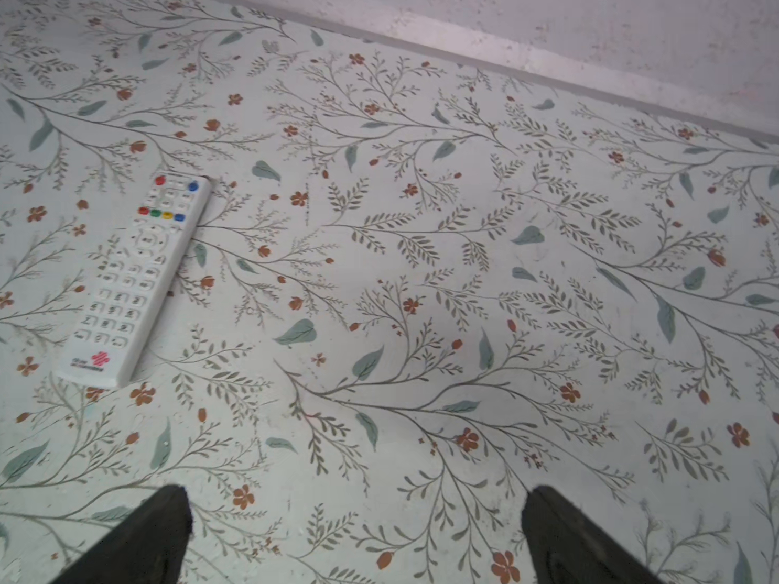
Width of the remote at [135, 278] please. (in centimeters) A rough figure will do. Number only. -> 5
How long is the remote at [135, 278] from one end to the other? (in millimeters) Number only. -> 182
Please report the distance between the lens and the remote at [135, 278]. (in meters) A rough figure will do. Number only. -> 0.28
